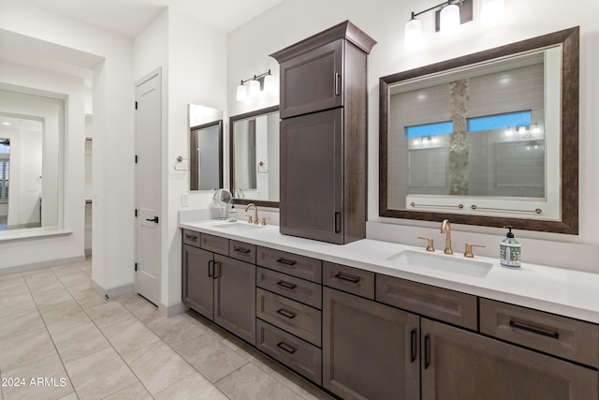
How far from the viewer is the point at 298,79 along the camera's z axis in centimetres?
212

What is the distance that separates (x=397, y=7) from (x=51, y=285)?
4.73 metres

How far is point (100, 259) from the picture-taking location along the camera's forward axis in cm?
329

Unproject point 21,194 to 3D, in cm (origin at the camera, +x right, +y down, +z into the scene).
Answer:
(-434, -9, 452)

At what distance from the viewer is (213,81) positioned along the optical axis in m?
3.14

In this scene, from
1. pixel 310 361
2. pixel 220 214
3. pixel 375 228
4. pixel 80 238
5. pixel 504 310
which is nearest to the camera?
pixel 504 310

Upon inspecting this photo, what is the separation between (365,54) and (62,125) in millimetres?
4844

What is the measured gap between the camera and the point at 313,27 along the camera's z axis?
7.97 ft

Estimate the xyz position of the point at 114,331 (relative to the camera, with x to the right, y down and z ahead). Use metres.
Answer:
(-1.61, 1.14, 2.52)

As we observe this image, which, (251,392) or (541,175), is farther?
(251,392)

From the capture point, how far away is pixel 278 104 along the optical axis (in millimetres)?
2725

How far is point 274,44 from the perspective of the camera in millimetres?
2744

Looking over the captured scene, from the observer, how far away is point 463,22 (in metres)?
1.69

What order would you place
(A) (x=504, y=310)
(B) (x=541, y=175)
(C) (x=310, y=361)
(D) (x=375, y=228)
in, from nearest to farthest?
(A) (x=504, y=310)
(B) (x=541, y=175)
(C) (x=310, y=361)
(D) (x=375, y=228)

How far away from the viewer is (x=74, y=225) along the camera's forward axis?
4.52 m

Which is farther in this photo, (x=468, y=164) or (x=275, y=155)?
(x=275, y=155)

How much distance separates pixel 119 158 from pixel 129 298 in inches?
62.1

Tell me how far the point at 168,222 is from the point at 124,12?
82.6 inches

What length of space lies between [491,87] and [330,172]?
1.02 metres

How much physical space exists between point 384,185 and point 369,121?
1.57ft

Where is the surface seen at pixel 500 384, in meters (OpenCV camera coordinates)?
(0.77, 0.71, 1.11)

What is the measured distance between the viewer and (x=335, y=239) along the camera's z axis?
6.24 feet

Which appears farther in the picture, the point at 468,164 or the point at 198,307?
the point at 198,307
